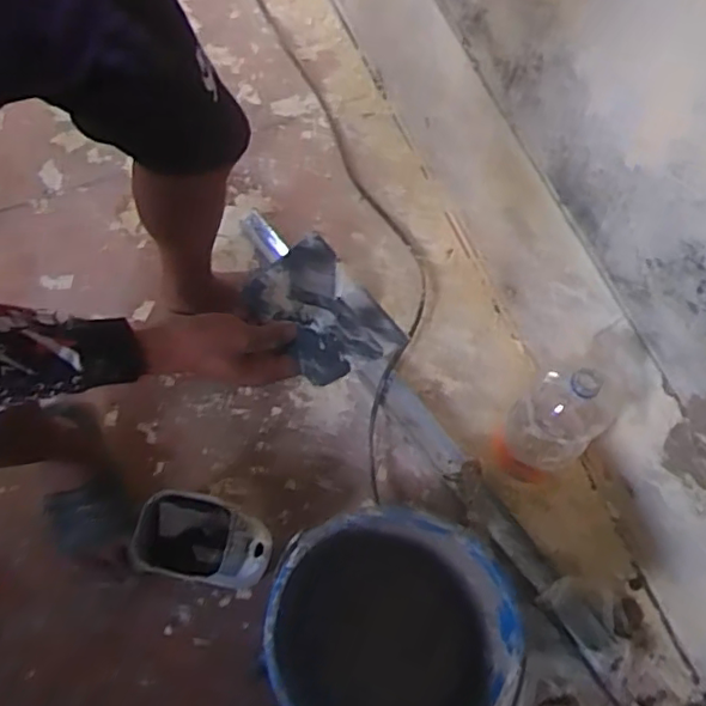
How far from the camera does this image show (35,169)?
4.112 ft

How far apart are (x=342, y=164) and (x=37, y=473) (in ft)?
2.297

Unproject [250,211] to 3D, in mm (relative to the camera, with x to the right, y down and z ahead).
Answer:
(-173, -239, 1215)

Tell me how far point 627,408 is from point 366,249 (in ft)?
1.649

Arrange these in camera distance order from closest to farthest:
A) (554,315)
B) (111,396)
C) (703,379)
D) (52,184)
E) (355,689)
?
(703,379), (355,689), (554,315), (111,396), (52,184)

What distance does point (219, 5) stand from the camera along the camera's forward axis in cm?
137.8

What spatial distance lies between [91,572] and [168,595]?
0.110 meters

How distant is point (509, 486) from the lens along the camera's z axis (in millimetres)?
1038

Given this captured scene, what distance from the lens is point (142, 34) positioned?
60.3cm

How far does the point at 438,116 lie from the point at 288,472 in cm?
59.3

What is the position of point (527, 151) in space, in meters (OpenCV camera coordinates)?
(0.218, -0.252, 0.901)

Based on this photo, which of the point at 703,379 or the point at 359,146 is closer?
the point at 703,379

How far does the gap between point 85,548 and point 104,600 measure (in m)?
0.076

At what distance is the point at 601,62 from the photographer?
70.1cm

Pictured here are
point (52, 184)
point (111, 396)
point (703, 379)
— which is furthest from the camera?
point (52, 184)

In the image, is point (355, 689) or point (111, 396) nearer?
point (355, 689)

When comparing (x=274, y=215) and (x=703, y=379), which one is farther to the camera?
(x=274, y=215)

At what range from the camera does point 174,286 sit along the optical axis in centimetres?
115.5

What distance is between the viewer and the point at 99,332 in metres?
0.574

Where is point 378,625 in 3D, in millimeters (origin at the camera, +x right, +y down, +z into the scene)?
(39, 410, 1084)

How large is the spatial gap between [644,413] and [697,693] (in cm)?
39.8

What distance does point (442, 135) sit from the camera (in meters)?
1.135

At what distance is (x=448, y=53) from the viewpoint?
1.004 meters
